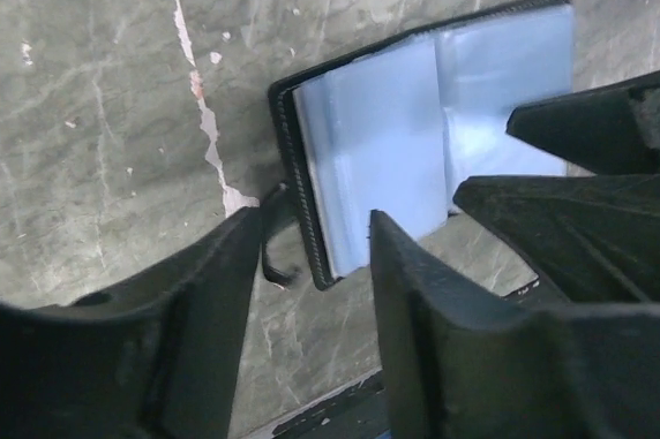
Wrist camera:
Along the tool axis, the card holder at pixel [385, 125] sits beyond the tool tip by 5.3 cm.
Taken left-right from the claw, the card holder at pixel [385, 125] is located 2.0 cm to the right.
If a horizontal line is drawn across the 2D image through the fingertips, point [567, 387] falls below it.
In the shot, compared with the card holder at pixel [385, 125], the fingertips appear lower.
